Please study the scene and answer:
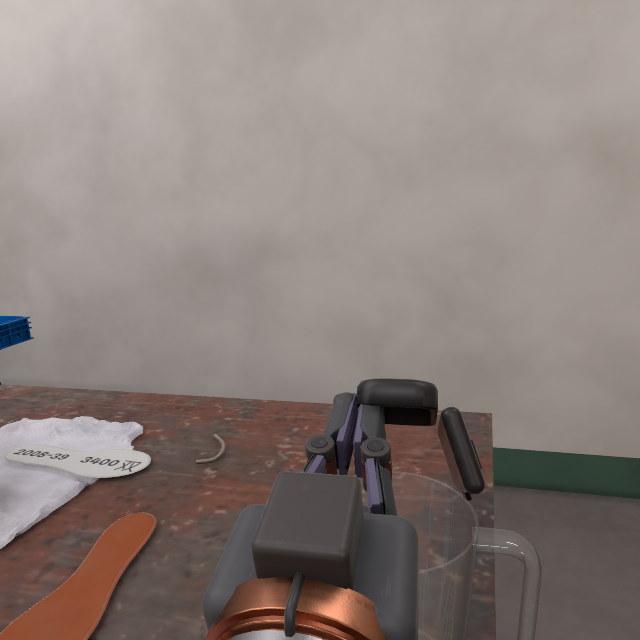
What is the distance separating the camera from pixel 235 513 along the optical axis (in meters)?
0.621

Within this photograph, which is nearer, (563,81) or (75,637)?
(75,637)

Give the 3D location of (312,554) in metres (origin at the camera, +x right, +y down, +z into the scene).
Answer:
(-0.002, 0.072, 0.156)

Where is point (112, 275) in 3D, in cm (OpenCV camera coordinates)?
(-89.0, -19.1, 217.9)

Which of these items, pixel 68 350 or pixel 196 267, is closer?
pixel 196 267

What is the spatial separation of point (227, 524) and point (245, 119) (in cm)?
161.7

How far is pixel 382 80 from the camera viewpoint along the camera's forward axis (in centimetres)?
172.5

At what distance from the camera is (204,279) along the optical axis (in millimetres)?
2073

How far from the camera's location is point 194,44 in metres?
1.857

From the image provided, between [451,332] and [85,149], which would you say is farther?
[85,149]

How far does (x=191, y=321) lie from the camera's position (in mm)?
2134

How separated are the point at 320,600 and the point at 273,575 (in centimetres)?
1.8

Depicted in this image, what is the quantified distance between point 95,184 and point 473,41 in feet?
5.020

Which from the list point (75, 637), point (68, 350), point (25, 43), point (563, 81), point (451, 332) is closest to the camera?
point (75, 637)

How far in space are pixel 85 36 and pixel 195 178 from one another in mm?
683

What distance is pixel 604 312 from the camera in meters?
1.721

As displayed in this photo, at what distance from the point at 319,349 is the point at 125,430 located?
120.8 cm

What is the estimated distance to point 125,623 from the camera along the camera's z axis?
0.464 m

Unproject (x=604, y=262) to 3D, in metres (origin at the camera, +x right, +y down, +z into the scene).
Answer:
(0.943, -0.191, 1.685)

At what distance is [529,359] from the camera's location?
5.973 ft

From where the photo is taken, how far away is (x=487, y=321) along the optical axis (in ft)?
5.992

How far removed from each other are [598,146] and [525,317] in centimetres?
59.2

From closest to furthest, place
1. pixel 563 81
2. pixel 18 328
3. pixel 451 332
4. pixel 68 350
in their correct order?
1. pixel 18 328
2. pixel 563 81
3. pixel 451 332
4. pixel 68 350
